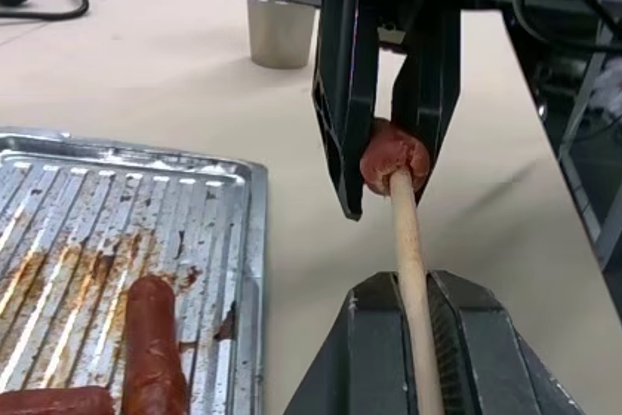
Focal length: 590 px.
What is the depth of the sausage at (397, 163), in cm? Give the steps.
True size ≈ 1.7 cm
Edge pixels: (364, 150), (428, 176)
Size in pixels = √((428 - 364)² + (176 - 150)²) = 69 px
Depth = focal length × true size / size in pixels = 590 × 1.7 / 69 = 14.5 cm
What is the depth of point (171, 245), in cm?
24.0
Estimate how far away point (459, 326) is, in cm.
7.4
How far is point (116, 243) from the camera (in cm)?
23.6
